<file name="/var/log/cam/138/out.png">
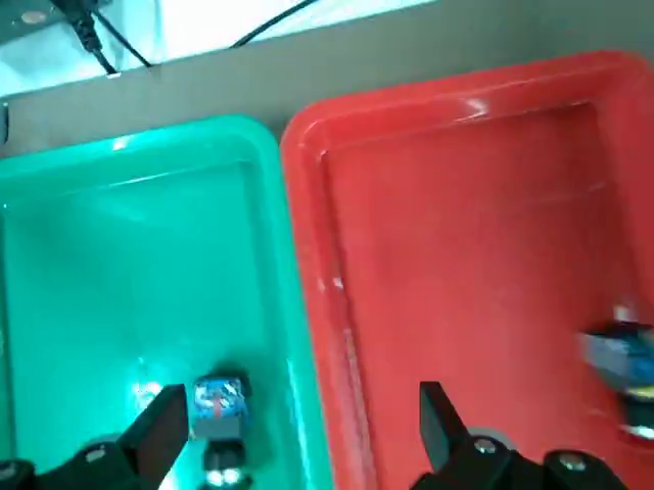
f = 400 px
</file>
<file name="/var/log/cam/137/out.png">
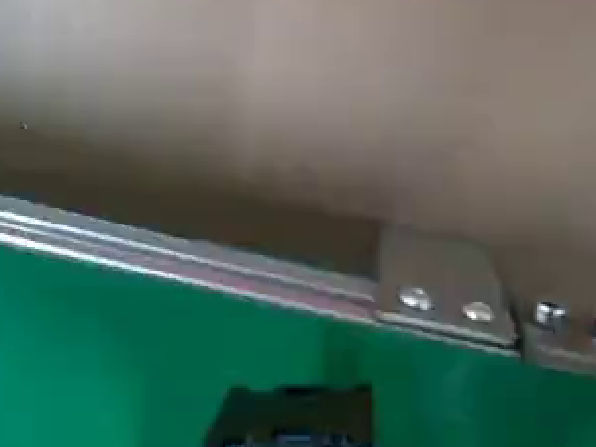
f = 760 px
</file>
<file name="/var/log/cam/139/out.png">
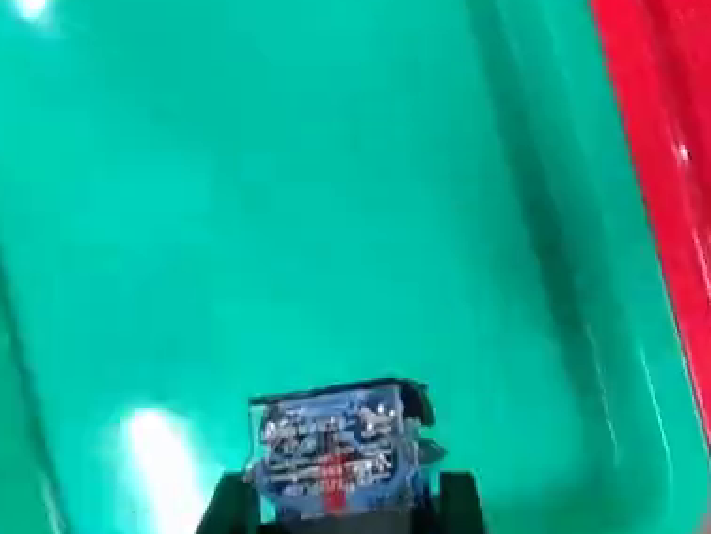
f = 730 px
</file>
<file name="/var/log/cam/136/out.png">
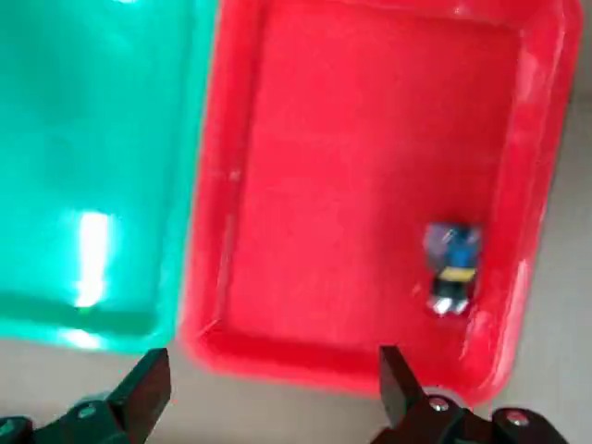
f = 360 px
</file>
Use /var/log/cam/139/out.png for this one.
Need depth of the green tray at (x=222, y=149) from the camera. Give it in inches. 11.0 inches
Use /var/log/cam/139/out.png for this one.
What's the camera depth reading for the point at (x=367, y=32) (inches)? 10.6 inches
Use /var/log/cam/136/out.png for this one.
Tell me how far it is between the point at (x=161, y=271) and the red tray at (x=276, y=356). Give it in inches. 4.7 inches
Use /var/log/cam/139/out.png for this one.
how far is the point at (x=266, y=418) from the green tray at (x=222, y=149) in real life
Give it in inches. 6.0 inches
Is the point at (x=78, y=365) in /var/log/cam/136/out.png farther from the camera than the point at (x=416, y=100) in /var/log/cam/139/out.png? yes
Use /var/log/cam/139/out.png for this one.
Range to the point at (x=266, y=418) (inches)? 6.0 inches
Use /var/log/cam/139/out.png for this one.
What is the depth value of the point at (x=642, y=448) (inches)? 9.6 inches
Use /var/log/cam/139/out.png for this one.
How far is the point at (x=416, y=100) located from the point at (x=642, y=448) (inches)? 5.8 inches
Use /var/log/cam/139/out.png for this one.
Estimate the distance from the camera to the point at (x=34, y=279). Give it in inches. 11.6 inches
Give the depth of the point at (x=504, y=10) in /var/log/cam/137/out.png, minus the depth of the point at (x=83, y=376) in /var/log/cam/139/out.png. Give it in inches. -3.2 inches
